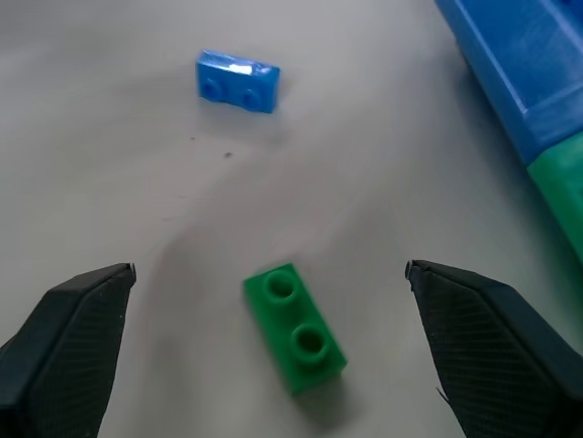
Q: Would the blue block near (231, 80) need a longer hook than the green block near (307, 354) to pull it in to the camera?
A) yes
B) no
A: A) yes
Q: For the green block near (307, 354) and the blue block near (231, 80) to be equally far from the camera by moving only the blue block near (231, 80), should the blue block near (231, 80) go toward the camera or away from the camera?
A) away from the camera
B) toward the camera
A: B) toward the camera
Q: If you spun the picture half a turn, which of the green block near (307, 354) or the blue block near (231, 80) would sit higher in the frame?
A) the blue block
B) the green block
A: B) the green block
